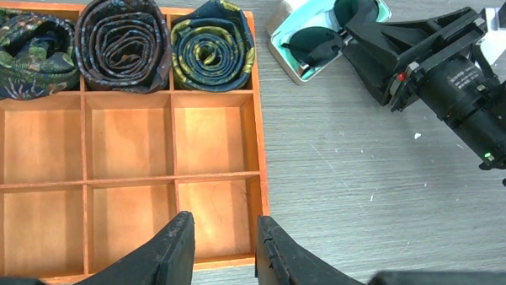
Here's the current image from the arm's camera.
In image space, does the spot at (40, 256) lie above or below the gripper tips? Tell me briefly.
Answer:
In the picture, the spot at (40, 256) is below the gripper tips.
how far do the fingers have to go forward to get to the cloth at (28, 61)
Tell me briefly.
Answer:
18.3 cm from the fingertips.
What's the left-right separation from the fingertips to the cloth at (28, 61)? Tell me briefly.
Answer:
Roughly 16.4 cm to the left for the cloth at (28, 61).
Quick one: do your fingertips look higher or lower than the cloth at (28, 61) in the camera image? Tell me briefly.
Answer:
In the camera image, the fingertips appear lower than the cloth at (28, 61).
